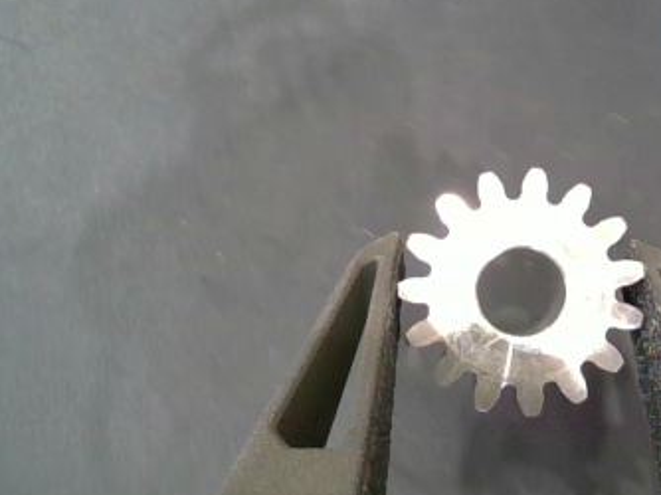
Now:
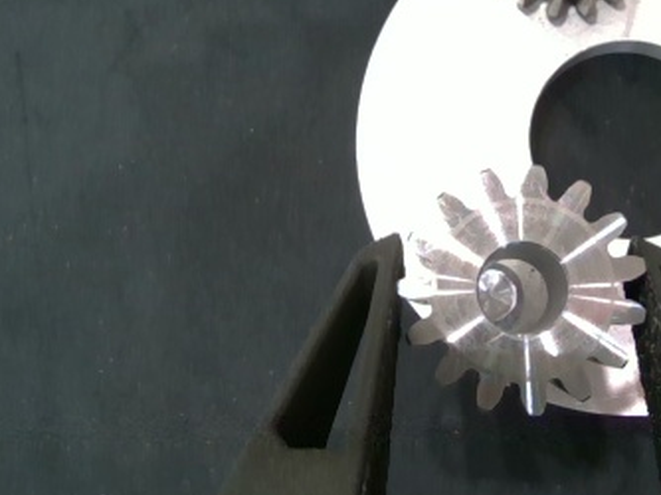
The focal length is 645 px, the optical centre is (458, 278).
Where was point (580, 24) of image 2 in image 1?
out of view
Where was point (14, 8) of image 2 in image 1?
out of view
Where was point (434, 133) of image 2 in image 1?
out of view
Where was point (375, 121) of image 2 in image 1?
out of view
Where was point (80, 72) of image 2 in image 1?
out of view
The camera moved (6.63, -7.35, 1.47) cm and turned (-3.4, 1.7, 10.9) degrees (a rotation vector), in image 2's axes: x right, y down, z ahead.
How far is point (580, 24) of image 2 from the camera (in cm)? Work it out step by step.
Same point in image 1: out of view, so can't triangulate
Depth ≈ 16.3 cm
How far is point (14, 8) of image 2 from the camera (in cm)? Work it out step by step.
Same point in image 1: out of view, so can't triangulate
Depth ≈ 17.0 cm
